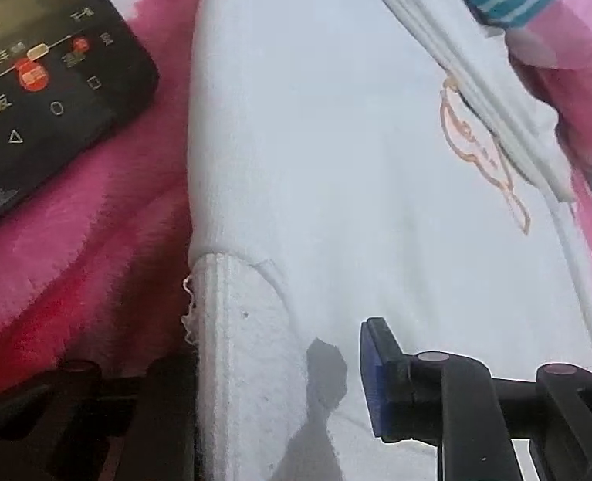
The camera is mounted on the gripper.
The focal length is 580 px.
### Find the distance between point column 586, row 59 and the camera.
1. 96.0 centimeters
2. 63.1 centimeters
2

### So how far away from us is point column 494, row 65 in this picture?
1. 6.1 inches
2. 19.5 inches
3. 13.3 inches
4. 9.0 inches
2

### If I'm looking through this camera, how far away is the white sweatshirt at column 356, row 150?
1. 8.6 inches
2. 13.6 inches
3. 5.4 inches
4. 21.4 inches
1

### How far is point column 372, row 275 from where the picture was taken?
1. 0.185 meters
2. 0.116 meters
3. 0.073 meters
1

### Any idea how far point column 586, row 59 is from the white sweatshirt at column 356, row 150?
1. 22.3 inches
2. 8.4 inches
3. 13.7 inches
1

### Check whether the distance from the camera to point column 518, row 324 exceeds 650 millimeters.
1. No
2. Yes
1

